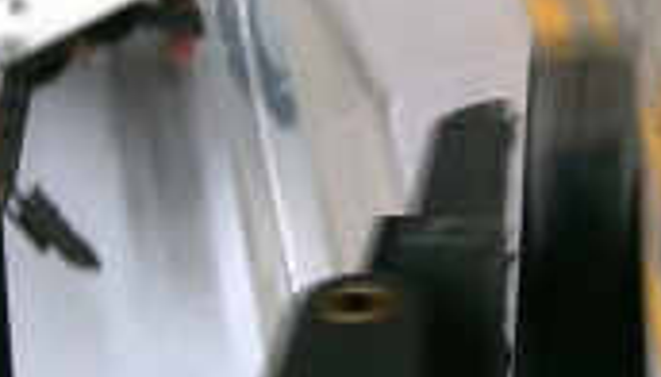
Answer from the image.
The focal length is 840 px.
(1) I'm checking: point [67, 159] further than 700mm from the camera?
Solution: no
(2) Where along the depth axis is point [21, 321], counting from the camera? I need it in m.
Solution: Close to 0.435m.
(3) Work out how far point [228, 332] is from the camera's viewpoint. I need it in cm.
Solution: 41.3cm or so.
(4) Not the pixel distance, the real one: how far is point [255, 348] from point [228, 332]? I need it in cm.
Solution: 1.5cm or so.
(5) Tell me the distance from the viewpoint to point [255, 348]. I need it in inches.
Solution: Its depth is about 16.0in.
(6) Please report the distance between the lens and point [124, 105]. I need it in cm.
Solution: I'd say 45.7cm.
